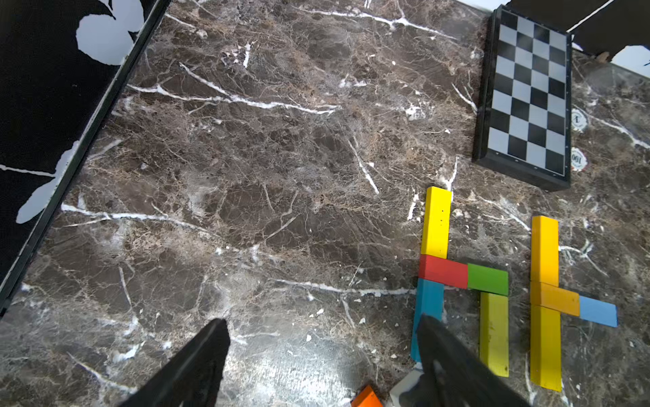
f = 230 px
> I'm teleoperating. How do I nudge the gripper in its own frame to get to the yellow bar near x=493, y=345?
Right: 21.9 cm, down: 19.8 cm, forward: 11.6 cm.
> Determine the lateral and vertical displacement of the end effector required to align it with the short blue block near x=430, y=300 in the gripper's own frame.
Right: 13.9 cm, down: 14.9 cm.
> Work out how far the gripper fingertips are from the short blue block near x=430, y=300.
Approx. 24.7 cm.
